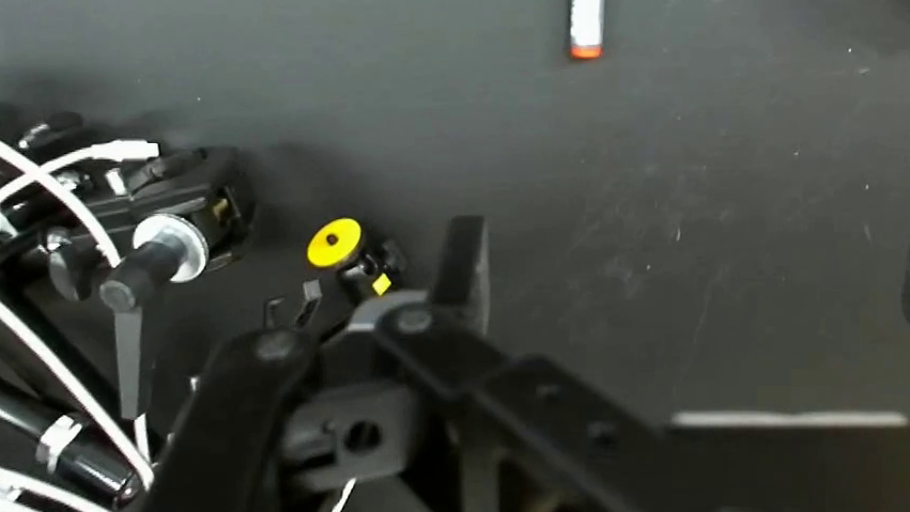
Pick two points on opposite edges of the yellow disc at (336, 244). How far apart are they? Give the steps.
Actual size ~ 3.5 cm
Endpoints: (315, 267), (358, 223)
Size in pixels = sqrt((358 - 315)**2 + (267 - 223)**2) = 62 px
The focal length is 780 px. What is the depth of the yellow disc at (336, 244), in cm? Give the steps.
Distance from the camera = focal length * actual size / size in pixels = 780 * 3.5 / 62 = 44.0 cm
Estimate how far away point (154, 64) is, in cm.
44.5
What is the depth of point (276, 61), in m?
0.451
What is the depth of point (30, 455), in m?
0.422
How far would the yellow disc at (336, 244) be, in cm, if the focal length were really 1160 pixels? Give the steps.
Distance from the camera = focal length * actual size / size in pixels = 1160 * 3.5 / 62 = 65.5 cm
